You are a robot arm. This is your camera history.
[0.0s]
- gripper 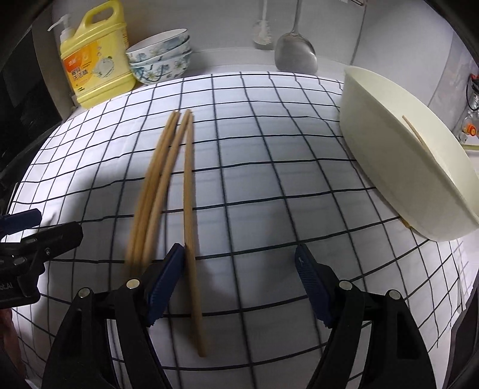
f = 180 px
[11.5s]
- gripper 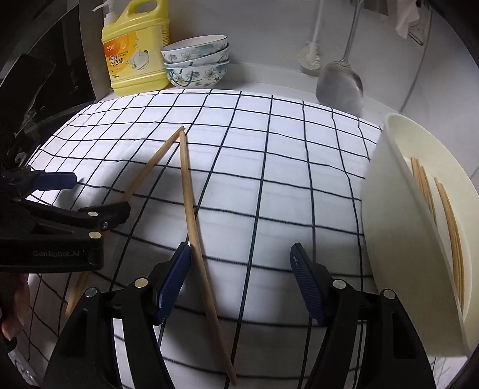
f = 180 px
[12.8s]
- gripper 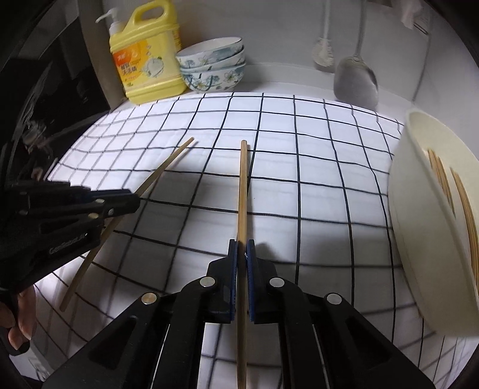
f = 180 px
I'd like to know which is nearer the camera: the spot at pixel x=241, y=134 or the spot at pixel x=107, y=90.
Closer: the spot at pixel x=241, y=134
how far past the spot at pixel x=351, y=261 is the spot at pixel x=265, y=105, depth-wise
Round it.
I'd say 11 cm.
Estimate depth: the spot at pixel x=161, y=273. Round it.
13 cm from the camera.
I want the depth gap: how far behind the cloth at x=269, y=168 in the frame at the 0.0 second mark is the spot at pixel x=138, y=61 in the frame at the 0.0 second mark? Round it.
3 cm farther.
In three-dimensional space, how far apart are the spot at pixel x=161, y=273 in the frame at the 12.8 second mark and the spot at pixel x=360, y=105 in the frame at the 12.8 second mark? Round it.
They're about 38 cm apart.
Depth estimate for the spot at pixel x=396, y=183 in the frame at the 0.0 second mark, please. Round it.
Looks like 12 cm.
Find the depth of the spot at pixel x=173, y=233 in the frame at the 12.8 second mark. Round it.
Roughly 14 cm from the viewpoint.
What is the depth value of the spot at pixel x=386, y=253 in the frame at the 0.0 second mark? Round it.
12 cm, roughly.
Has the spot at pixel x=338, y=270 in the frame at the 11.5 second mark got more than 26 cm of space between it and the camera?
no
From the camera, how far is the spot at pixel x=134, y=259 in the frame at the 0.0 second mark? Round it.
Estimated at 11 cm.
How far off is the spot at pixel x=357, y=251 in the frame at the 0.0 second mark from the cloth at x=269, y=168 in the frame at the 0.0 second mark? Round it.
The distance is about 10 cm.
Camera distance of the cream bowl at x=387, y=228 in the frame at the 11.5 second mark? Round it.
Approximately 10 cm.
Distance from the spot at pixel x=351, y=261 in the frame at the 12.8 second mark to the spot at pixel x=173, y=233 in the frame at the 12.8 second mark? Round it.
Somewhere around 15 cm.
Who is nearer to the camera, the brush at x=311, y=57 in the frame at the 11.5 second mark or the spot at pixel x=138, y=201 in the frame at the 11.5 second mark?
Pretty sure it's the spot at pixel x=138, y=201 in the frame at the 11.5 second mark.
